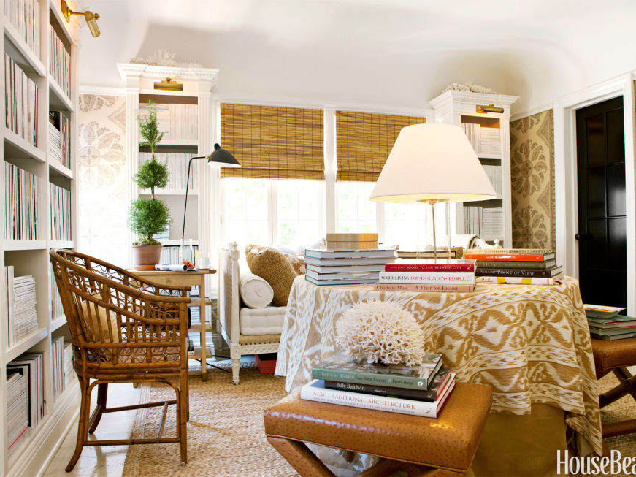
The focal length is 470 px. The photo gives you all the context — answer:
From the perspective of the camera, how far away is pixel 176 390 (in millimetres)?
1942

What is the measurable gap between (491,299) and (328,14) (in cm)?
339

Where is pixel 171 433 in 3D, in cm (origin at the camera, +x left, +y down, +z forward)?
(68, 91, 219)

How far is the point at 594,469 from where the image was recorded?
1747 millimetres

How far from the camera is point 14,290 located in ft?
5.87

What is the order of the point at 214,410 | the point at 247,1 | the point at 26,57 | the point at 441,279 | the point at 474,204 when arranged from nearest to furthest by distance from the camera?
the point at 441,279 → the point at 26,57 → the point at 214,410 → the point at 247,1 → the point at 474,204

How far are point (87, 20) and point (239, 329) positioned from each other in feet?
6.34

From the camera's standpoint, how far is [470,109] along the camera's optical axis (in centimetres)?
453

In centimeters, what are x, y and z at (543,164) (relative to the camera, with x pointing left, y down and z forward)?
(-219, -72, 448)

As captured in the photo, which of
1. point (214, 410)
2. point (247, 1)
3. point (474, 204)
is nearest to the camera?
point (214, 410)

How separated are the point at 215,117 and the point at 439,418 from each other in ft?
12.1

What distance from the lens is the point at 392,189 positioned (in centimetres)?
152

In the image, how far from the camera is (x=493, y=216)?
15.3 ft

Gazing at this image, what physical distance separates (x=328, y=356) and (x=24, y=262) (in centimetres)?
159

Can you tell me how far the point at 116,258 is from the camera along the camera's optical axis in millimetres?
3988

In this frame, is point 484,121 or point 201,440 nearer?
point 201,440

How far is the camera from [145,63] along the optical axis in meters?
3.91

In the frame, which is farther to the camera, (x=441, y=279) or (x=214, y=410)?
(x=214, y=410)

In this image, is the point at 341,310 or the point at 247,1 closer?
the point at 341,310

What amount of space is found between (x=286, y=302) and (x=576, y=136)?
3111 millimetres

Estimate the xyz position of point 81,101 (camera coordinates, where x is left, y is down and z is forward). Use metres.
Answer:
(1.99, -1.16, 3.98)

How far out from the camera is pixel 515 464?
1.38m

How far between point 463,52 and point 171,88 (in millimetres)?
2780
